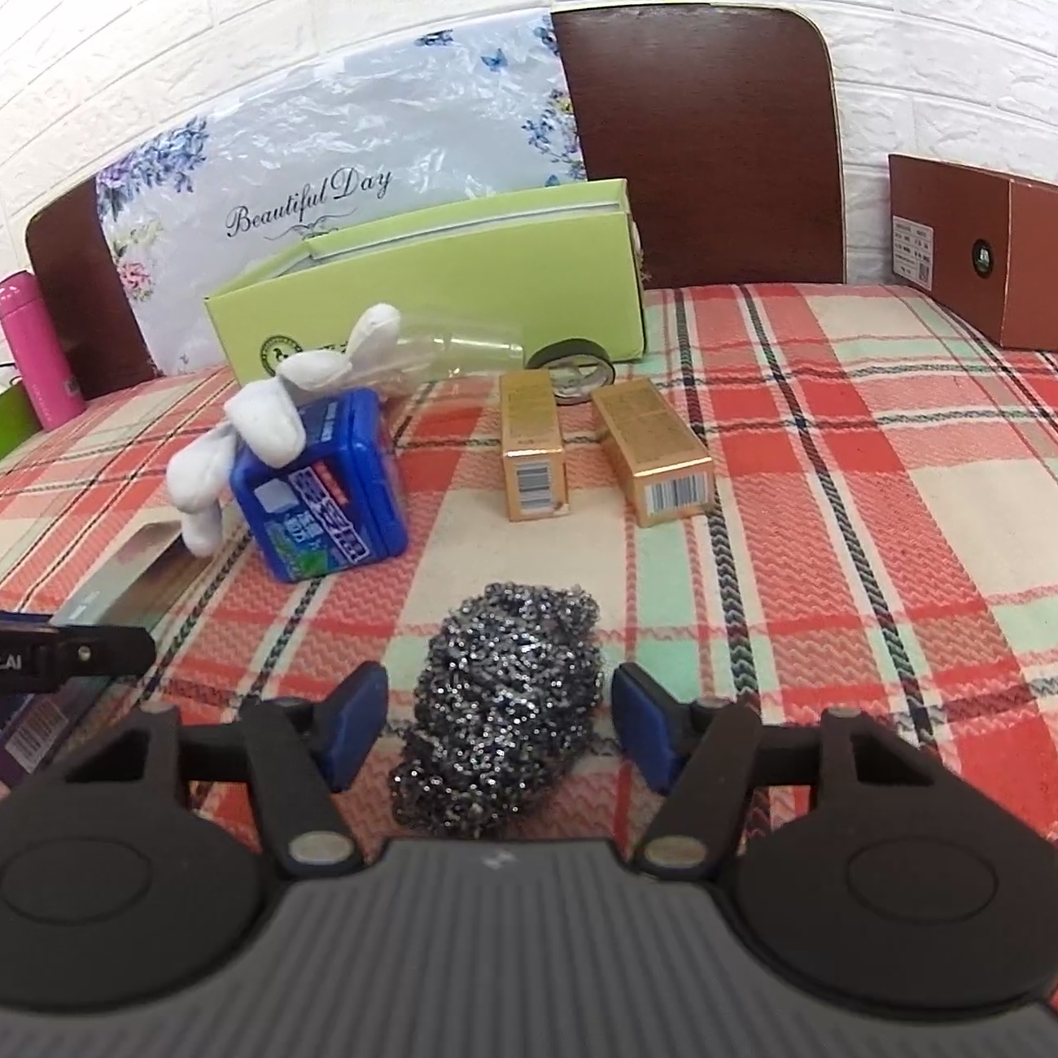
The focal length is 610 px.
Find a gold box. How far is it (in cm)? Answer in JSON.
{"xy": [534, 461], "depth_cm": 22.5}
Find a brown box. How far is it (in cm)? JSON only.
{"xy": [656, 453], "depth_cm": 22.0}
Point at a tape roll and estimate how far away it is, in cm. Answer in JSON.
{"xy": [579, 365], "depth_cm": 30.3}
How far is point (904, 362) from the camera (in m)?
0.28
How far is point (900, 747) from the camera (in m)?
0.07
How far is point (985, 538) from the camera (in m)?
0.17
